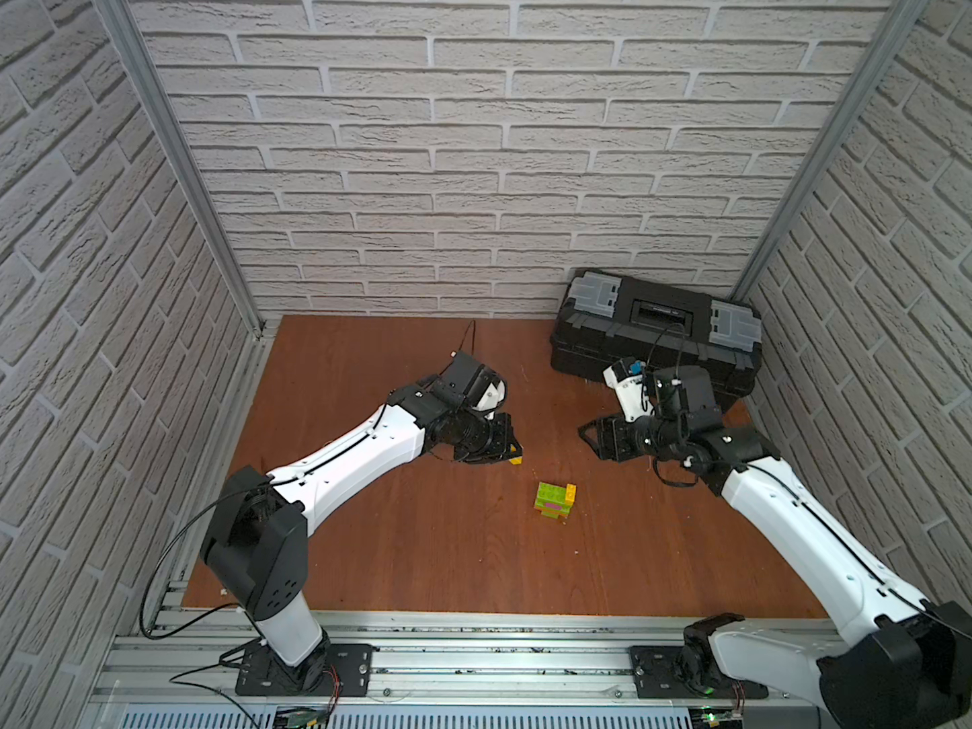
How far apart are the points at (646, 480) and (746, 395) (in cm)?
26.4
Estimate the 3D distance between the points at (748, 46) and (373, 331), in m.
0.92
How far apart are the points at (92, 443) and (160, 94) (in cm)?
59.3
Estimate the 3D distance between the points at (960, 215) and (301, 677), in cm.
108.7
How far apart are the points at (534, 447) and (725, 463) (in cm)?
49.0
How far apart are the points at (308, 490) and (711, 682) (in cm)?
62.6
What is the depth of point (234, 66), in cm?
81.5
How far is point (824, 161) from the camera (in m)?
0.90
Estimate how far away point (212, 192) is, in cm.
99.1
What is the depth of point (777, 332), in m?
1.05
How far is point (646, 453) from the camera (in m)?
0.69
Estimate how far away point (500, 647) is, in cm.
79.1
